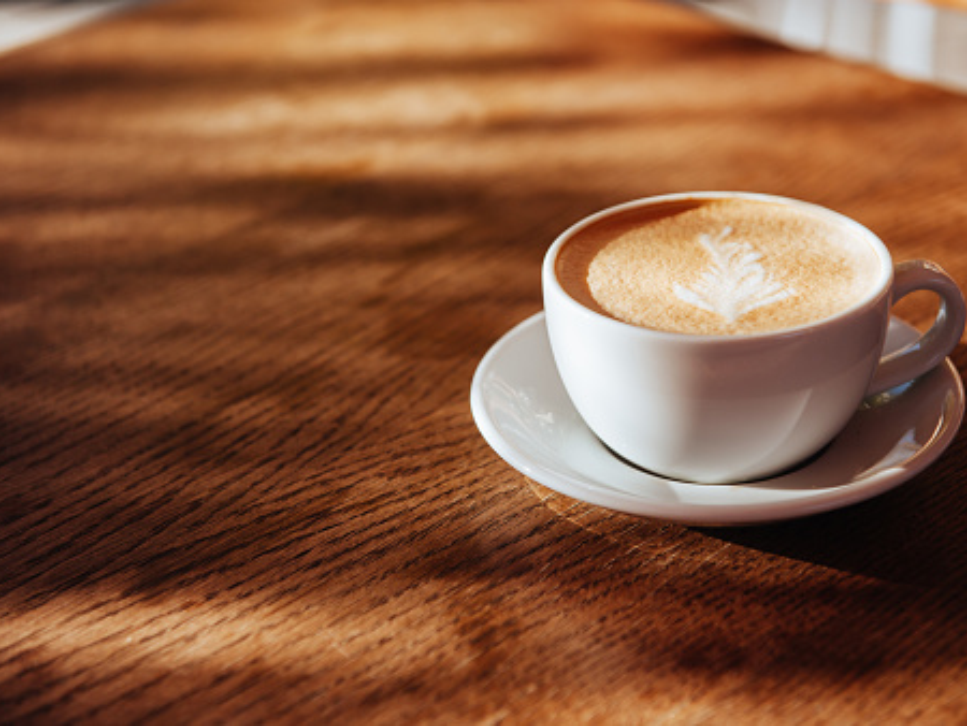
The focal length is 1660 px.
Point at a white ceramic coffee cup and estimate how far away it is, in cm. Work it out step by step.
Pixel: (740, 372)
Edges: (568, 389), (959, 338)
Span in the image = sqrt((959 - 568)**2 + (389 - 338)**2) = 394 px
Actual span ~ 11.7 cm
Distance from the camera = focal length * actual span / span in the image = 1660 * 11.7 / 394 = 49.3 cm
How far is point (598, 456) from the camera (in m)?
0.522
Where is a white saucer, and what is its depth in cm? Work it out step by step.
Pixel: (619, 486)
Edges: (478, 426), (942, 452)
Span in the image = sqrt((942 - 478)**2 + (452 - 426)**2) = 465 px
Actual span ~ 14.3 cm
Distance from the camera = focal length * actual span / span in the image = 1660 * 14.3 / 465 = 51.0 cm
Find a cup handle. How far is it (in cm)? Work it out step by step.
Pixel: (933, 336)
Edges: (897, 385), (942, 269)
Span in the image = sqrt((942 - 897)**2 + (385 - 269)**2) = 124 px
Actual span ~ 4.0 cm
Distance from the camera = focal length * actual span / span in the image = 1660 * 4.0 / 124 = 53.5 cm
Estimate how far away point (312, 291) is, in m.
0.672
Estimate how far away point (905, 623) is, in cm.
45.7
